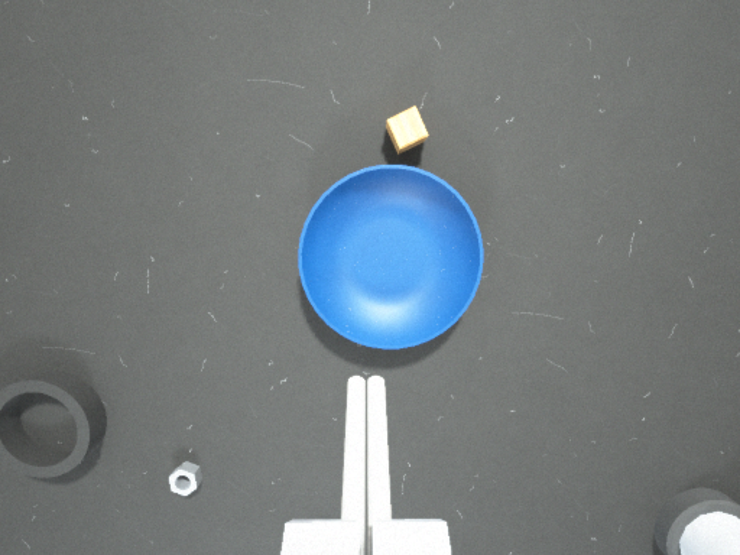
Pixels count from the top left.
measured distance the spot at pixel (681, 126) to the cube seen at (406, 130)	25 cm
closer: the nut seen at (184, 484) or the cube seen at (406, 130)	the cube
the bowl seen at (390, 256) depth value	36 cm
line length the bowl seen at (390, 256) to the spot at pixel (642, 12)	30 cm
